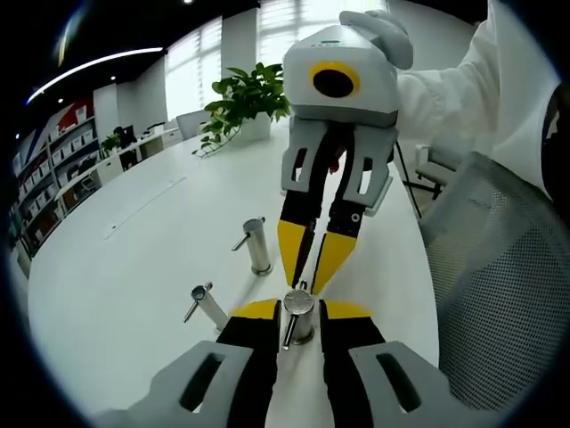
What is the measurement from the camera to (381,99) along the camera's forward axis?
8.5cm

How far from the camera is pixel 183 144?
2.949 ft

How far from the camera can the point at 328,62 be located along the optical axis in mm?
71

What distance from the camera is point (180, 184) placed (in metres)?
0.425

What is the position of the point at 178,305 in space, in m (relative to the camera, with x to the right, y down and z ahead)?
(-0.132, 0.098, 0.164)

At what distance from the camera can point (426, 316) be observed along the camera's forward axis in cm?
14.7

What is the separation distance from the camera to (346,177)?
4.91 inches

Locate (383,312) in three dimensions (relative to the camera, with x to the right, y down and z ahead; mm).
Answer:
(88, 97, 161)

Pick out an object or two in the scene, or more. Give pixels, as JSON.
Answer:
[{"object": "white table", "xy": [116, 285]}]

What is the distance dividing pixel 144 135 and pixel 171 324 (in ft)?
12.016

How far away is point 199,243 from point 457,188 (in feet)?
1.294

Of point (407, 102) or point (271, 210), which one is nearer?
point (407, 102)

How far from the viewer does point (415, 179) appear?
6.564 feet

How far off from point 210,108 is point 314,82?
0.766 metres

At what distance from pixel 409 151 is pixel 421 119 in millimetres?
2231

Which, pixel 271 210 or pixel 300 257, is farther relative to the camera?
pixel 271 210

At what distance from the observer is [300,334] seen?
131 millimetres
